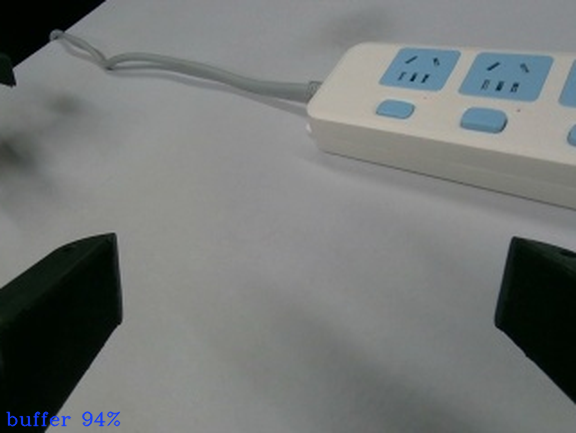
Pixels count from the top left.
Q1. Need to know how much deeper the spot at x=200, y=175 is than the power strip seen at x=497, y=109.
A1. 7.5 centimeters

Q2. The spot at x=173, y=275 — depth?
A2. 21.7 centimeters

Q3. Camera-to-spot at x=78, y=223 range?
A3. 26.8 centimeters

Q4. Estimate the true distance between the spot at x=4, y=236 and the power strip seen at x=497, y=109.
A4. 33.3 centimeters

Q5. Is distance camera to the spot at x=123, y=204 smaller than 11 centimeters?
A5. No

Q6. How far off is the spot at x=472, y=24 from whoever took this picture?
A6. 26.8 centimeters

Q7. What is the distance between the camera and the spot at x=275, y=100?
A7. 28.3 centimeters

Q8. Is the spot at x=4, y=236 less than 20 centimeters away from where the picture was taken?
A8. No

